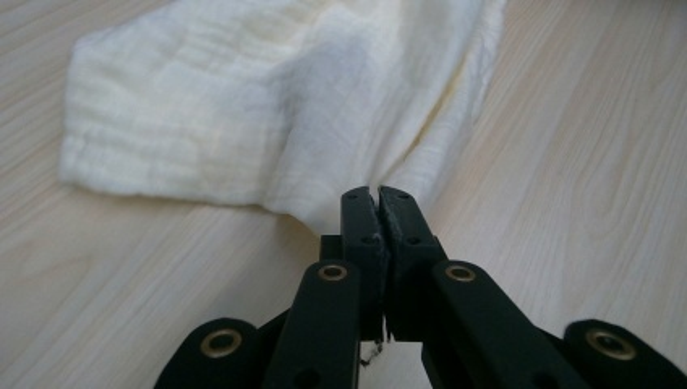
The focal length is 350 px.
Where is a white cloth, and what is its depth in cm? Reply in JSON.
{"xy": [273, 102], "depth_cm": 15.5}
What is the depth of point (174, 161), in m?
0.134
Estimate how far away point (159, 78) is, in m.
0.147
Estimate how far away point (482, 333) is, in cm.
5.5
